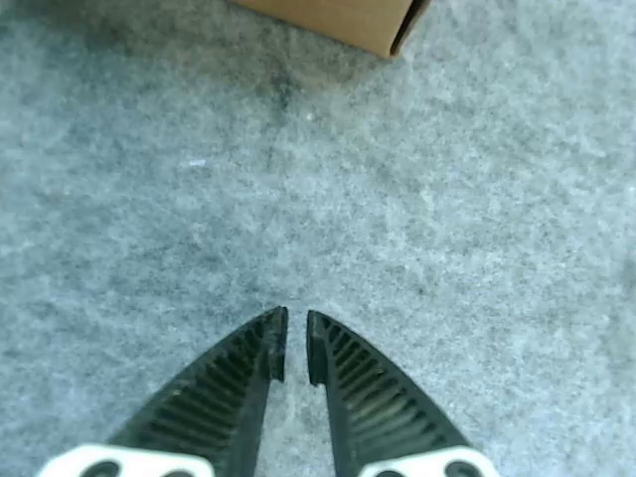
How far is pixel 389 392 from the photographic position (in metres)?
0.09

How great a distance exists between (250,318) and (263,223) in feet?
0.09

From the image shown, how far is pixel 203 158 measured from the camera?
13.6cm

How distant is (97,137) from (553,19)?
0.15m

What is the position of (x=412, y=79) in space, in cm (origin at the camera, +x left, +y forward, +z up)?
(-2.7, 14.5, 5.1)

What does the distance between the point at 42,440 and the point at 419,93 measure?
0.15 m

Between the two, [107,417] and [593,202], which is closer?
[107,417]

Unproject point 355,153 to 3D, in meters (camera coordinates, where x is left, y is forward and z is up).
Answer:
(-0.008, 0.141, 0.027)

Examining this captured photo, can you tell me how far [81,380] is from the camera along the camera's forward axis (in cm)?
12.6

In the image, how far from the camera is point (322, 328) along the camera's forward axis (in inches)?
4.51

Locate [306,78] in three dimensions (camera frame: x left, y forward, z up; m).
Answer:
(0.007, 0.142, 0.051)

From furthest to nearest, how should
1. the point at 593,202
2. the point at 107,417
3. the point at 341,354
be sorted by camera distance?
1. the point at 593,202
2. the point at 107,417
3. the point at 341,354

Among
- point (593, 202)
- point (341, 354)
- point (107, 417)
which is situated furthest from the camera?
point (593, 202)

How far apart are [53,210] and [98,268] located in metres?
0.02

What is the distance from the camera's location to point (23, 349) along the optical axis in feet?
0.41

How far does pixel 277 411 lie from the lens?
131 mm

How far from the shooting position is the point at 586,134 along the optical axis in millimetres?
149

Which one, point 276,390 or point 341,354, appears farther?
point 276,390

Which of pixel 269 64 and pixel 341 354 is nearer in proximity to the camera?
pixel 341 354

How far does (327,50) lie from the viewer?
0.14 meters

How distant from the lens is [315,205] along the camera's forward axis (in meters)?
0.14

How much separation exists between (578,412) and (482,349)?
0.04 meters

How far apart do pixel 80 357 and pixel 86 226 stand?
37 millimetres
